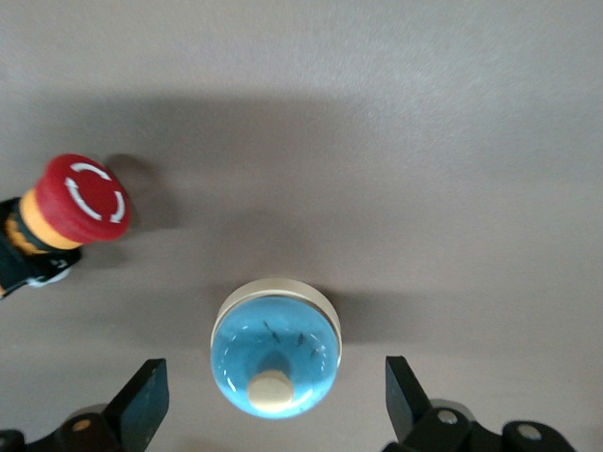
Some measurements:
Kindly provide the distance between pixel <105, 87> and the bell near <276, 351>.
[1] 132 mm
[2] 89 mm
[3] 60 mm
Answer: 1
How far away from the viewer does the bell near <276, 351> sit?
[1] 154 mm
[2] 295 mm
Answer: 1
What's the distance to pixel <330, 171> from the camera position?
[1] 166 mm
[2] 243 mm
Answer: 1
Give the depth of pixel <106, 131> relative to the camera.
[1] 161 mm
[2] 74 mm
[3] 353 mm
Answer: 1
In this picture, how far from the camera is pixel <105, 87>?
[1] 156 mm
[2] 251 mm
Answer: 1
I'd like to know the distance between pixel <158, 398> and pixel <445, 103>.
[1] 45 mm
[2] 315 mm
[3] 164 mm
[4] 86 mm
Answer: 3
